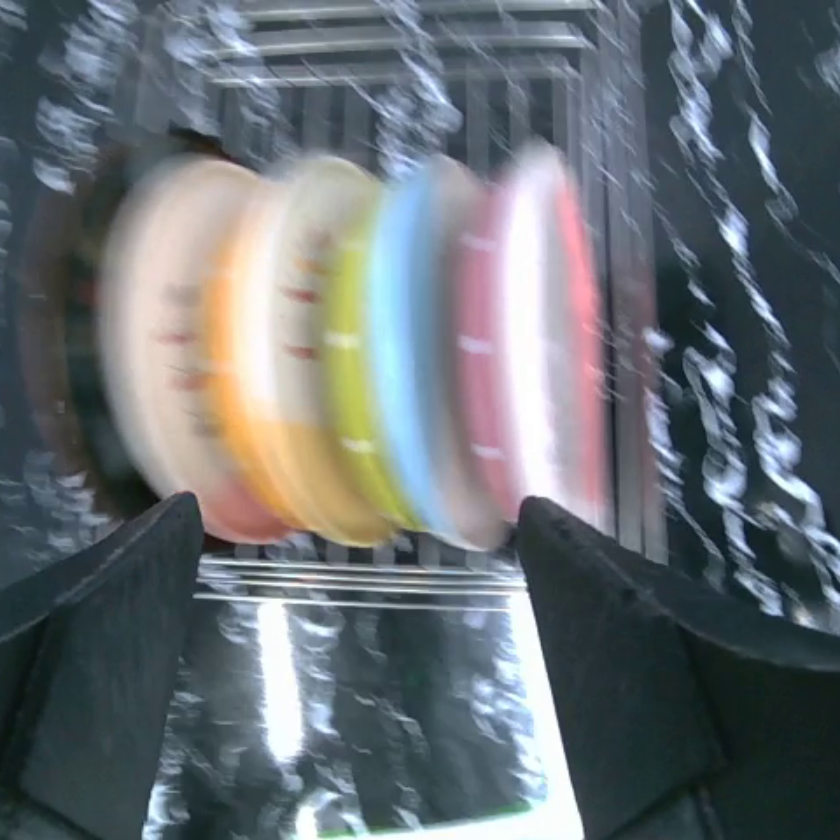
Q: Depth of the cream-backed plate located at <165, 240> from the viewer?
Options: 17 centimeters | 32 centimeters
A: 32 centimeters
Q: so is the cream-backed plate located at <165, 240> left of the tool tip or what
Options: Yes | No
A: Yes
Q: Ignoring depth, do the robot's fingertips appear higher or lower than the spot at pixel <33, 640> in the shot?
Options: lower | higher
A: higher
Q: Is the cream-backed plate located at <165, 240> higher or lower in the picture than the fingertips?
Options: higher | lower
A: higher
